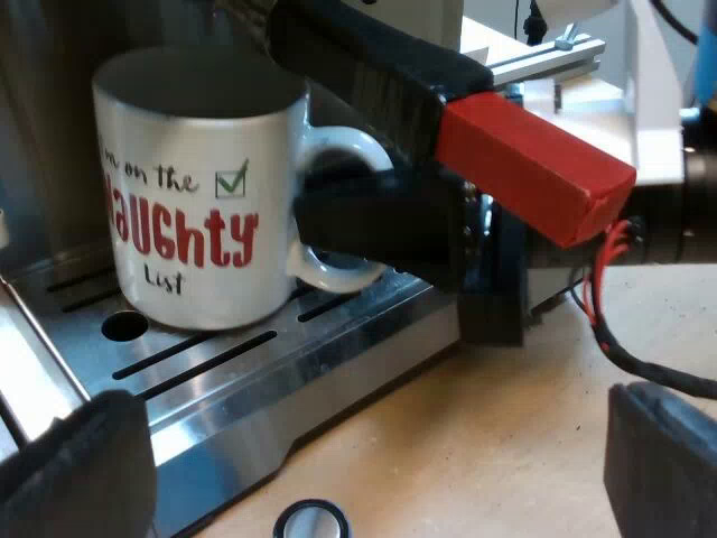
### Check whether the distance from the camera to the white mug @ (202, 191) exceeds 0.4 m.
No.

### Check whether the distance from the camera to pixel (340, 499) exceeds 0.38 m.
No.

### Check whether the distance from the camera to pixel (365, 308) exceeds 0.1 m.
Yes.

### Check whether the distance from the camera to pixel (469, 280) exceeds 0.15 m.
Yes.

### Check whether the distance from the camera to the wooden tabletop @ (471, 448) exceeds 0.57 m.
No.

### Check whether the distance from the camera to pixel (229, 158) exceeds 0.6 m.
No.

